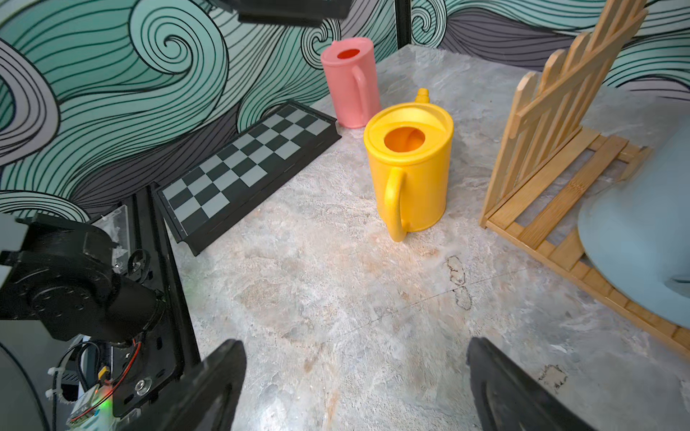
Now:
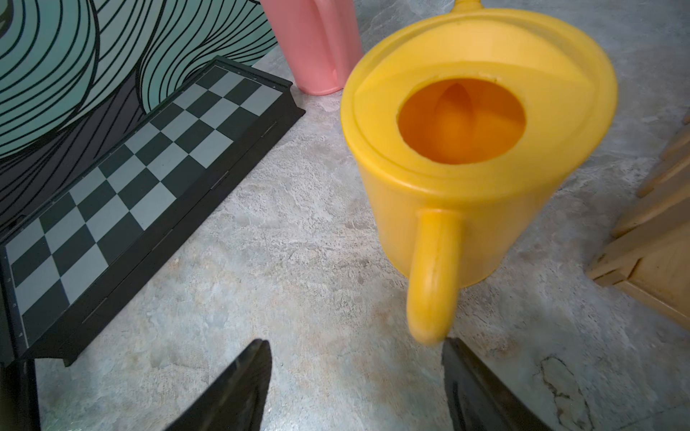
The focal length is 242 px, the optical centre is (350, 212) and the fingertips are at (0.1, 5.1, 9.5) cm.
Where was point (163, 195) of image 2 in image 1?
[259, 171]
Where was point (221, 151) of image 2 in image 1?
[293, 152]
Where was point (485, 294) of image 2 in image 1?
[428, 231]
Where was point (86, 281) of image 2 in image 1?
[217, 208]
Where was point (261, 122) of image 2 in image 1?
[316, 139]
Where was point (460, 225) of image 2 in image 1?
[403, 173]
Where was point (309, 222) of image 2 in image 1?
[338, 195]
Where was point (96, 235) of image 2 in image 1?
[220, 188]
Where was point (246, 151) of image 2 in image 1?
[305, 154]
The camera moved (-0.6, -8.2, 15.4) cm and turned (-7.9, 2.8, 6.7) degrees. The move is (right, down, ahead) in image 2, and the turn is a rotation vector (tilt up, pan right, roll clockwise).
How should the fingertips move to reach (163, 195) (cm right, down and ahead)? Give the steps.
Match in image 1: (259, 171)
Lens distortion: small
Corrected for the turn = (259, 171) rotated by (7.9, -2.8, -6.7) degrees = (236, 147)
Parallax in x = 236 - 163 = 73 px
Pixels from centre = 236 - 350 = -114 px
Depth = (focal length * move right - pixels from centre * move ahead) / parallax = (242 * (-0.6) - (-114) * 15.4) / 73 = (-145.2 - (-1755.6)) / 73 = 1610.4 / 73 = 22.1 cm
Right of the camera ~ -17.2 cm
Down from the camera ~ -1.4 cm
From the fingertips = (right, down, depth) - fingertips = (-17.2, -1.4, 22.1) - (0.1, 5.1, 9.5) = (-17.3, -6.5, 12.6) cm
Between the fingers? no
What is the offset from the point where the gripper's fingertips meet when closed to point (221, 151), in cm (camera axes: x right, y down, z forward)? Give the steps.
Match in image 1: (293, 152)
Lens distortion: small
Corrected for the turn = (293, 152) rotated by (7.9, -2.8, -6.7) degrees = (269, 122)
Parallax in x = 269 - 221 = 48 px
Pixels from centre = 269 - 350 = -81 px
Depth = (focal length * move right - pixels from centre * move ahead) / parallax = (242 * (-0.6) - (-81) * 15.4) / 48 = (-145.2 - (-1247.4)) / 48 = 1102.2 / 48 = 23.0 cm
Right of the camera ~ -12.4 cm
Down from the camera ~ -5.4 cm
From the fingertips = (right, down, depth) - fingertips = (-12.4, -5.4, 23.0) - (0.1, 5.1, 9.5) = (-12.5, -10.5, 13.5) cm
Between the fingers? no
